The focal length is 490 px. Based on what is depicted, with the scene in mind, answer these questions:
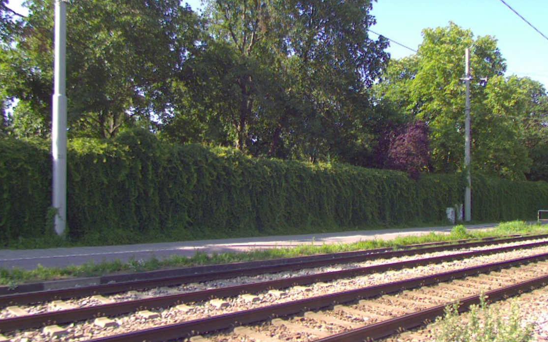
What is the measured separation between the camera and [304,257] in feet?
41.2

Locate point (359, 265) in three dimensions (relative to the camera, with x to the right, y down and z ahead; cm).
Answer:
(213, 227, 1213)

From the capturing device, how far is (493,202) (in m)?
33.5

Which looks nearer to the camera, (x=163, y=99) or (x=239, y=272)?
(x=239, y=272)

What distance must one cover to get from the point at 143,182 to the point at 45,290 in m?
7.38

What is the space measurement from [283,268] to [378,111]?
21.6 meters

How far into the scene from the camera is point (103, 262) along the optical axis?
374 inches

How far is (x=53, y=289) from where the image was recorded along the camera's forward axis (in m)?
7.92

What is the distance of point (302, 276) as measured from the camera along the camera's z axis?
9.11 m

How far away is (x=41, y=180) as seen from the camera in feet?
43.1

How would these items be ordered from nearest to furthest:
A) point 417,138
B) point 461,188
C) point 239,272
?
point 239,272 → point 417,138 → point 461,188

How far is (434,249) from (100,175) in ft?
34.6

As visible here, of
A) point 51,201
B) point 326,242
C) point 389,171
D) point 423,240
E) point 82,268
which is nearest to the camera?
point 82,268

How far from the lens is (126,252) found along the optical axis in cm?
1207

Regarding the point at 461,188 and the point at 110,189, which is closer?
the point at 110,189

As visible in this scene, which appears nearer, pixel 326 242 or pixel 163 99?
pixel 326 242

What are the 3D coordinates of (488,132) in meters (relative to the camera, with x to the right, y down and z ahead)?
(15.62, -2.67, 36.53)

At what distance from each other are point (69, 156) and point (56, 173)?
2.34 feet

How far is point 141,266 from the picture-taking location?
31.2ft

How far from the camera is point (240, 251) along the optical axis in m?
12.1

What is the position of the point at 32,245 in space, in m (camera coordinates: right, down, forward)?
(-6.14, 1.83, 12.17)

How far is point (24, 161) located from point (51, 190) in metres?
1.04

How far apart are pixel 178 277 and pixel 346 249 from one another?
6404mm
